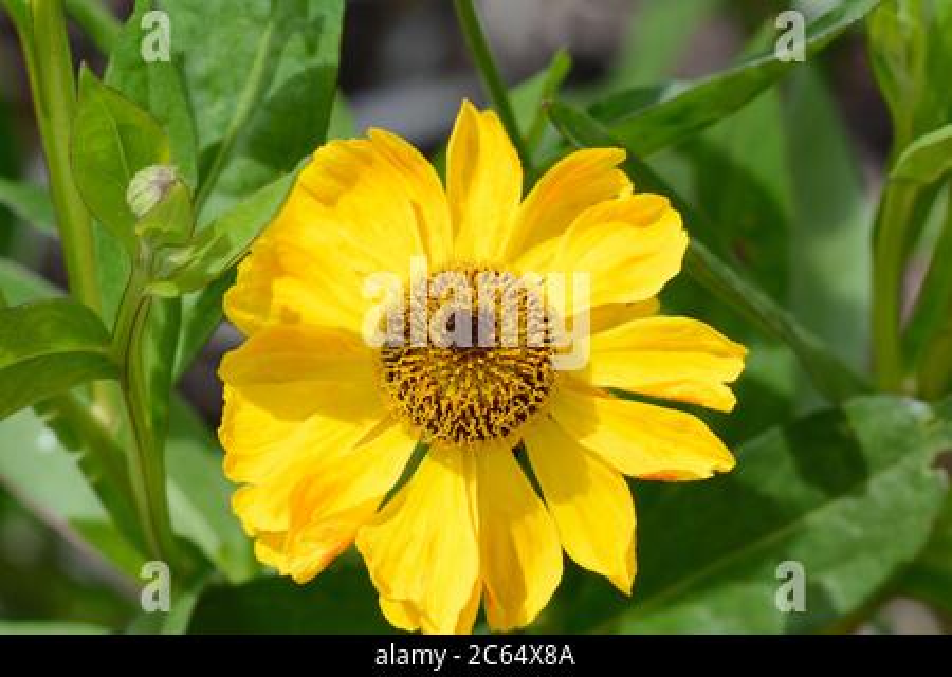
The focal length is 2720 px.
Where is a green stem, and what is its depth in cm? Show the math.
Position in the image: (142, 417)
Edges: (140, 257), (157, 557)
Size in the image = sqrt((157 - 140)**2 + (557 - 257)**2) = 300 px
True size ~ 3.8 cm
Depth = focal length * true size / size in the image = 2720 * 3.8 / 300 = 34.5 cm
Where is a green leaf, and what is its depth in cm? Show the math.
Position in the image: (724, 271)
Edges: (559, 102), (851, 394)
Size in the image = sqrt((851 - 559)**2 + (394 - 102)**2) = 413 px
True size ~ 5.3 cm
Depth = focal length * true size / size in the image = 2720 * 5.3 / 413 = 34.9 cm
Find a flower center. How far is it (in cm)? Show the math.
Position in the image: (468, 356)
Edges: (424, 438), (515, 276)
Size in the image = sqrt((515 - 424)**2 + (438 - 276)**2) = 186 px
True size ~ 2.3 cm
Depth = focal length * true size / size in the image = 2720 * 2.3 / 186 = 33.6 cm
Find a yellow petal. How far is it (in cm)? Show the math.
Position in the image: (515, 542)
Edges: (500, 447), (525, 625)
Size in the image = sqrt((525 - 500)**2 + (625 - 447)**2) = 180 px
True size ~ 2.2 cm
Depth = focal length * true size / size in the image = 2720 * 2.2 / 180 = 33.2 cm
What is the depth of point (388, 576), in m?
0.319
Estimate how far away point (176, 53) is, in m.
0.348
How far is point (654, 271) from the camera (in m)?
0.321
